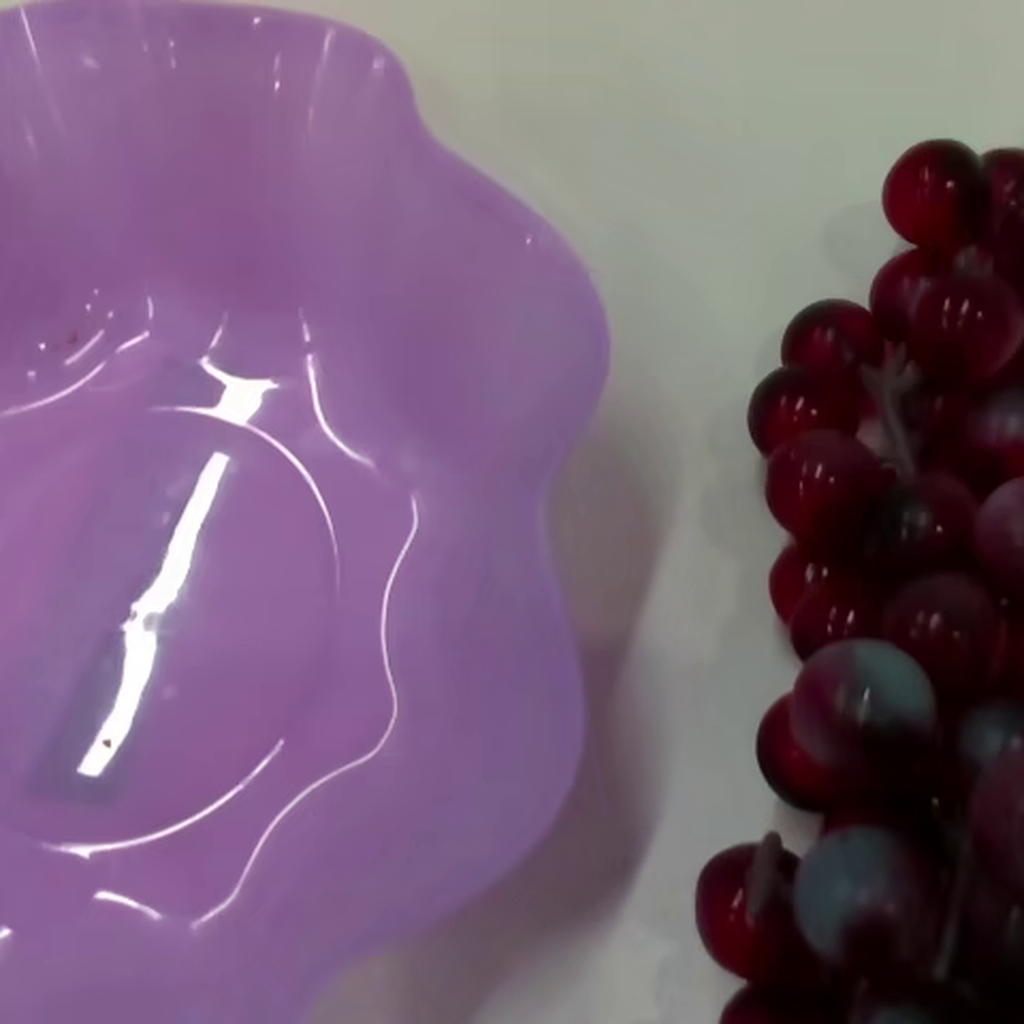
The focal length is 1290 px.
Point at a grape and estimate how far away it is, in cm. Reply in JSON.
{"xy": [973, 579], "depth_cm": 19.0}
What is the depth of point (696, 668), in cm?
22.8
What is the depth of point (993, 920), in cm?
16.5
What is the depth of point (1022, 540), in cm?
18.5
